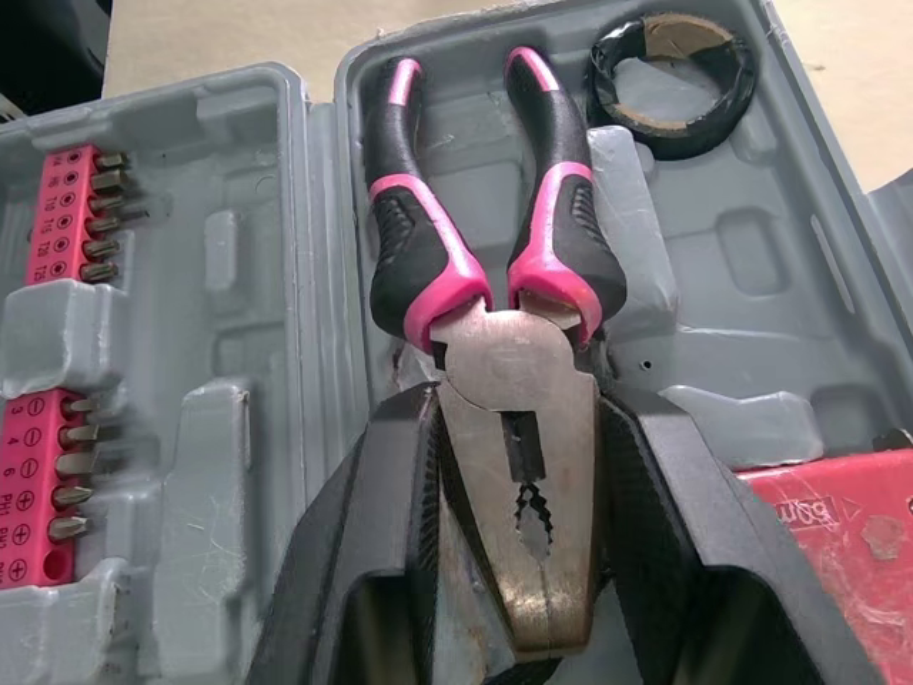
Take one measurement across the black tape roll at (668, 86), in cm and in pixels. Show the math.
Actual size ≈ 4.1 cm
Opposite edges: (592, 86), (753, 86)
Apparent size = 753 − 592 = 161 px
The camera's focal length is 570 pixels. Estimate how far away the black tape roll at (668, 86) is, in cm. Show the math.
Distance = focal length × actual size / apparent size = 570 × 4.1 / 161 = 14.5 cm
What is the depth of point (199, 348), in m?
0.147
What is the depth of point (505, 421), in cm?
8.6
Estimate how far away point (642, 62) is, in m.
0.163
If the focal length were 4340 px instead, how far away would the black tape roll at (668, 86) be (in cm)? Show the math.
Distance = focal length × actual size / apparent size = 4340 × 4.1 / 161 = 110.5 cm
